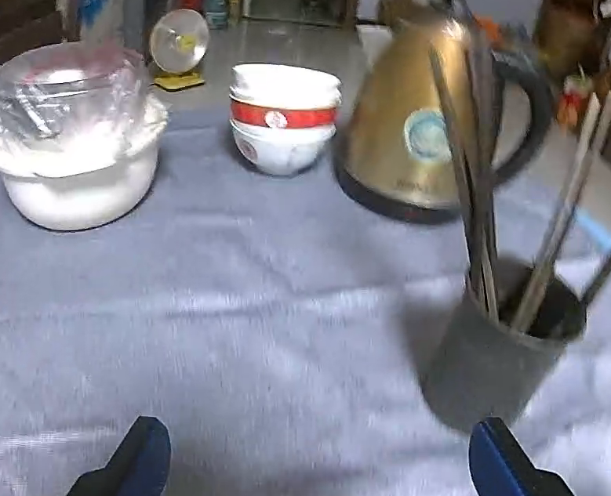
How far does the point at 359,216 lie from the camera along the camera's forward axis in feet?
1.62

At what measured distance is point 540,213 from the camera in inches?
22.12

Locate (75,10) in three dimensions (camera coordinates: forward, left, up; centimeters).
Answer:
(124.2, 70.6, 75.2)

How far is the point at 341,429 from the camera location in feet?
0.96

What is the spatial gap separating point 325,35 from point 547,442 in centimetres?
413.2

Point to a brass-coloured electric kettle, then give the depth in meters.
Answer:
(420, 129), 0.439 meters

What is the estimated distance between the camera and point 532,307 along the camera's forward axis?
0.28 m

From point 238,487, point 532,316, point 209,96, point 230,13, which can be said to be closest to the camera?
point 238,487

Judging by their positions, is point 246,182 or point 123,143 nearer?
point 123,143

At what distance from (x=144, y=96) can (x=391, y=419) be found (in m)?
0.36

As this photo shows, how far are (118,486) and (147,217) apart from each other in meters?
0.40

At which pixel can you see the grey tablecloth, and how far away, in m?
[161, 356], 0.322 m

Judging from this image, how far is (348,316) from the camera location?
37.7 cm

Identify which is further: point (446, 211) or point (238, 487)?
point (446, 211)

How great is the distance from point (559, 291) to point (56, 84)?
1.322 feet

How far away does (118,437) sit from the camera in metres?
0.27

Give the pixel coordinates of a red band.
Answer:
[284,121]

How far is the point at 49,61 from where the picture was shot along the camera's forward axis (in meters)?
0.36

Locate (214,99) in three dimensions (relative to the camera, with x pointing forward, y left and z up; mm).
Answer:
(2404, 472, 782)

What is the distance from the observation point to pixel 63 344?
1.042ft
